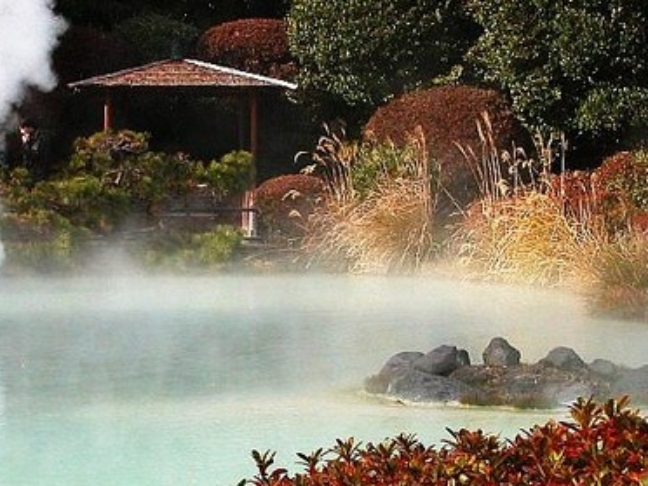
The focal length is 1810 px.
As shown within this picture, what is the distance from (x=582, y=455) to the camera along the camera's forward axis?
3035 mm

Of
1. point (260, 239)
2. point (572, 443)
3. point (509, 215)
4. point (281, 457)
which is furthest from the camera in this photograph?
point (260, 239)

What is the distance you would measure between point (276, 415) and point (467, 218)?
8836 mm

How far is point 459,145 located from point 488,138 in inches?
14.5

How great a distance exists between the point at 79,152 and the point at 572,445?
15.9 metres

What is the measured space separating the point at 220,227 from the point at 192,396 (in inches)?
373

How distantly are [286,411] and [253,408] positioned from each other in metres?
0.20

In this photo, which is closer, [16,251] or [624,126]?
[16,251]

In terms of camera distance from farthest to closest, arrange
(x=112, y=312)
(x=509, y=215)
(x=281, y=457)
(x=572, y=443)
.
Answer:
(x=509, y=215) → (x=112, y=312) → (x=281, y=457) → (x=572, y=443)

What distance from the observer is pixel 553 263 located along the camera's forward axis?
15225mm

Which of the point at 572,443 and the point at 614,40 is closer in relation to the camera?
the point at 572,443

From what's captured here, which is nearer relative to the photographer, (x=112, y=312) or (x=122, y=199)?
(x=112, y=312)

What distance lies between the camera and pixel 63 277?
55.4 ft

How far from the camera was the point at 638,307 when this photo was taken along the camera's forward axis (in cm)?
1329

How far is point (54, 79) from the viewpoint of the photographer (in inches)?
890

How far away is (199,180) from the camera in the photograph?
19.1 meters

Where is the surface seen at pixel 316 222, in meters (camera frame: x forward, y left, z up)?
(18.30, 0.08, 0.21)

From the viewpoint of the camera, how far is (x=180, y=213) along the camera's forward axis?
19477 millimetres

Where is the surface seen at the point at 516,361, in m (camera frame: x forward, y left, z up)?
(9.48, -1.01, -0.62)

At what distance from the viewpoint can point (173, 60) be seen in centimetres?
2213

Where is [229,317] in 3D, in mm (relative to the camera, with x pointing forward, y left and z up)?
(13197, 694, -548)

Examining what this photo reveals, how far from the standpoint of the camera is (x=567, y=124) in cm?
2144

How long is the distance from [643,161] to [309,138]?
627cm
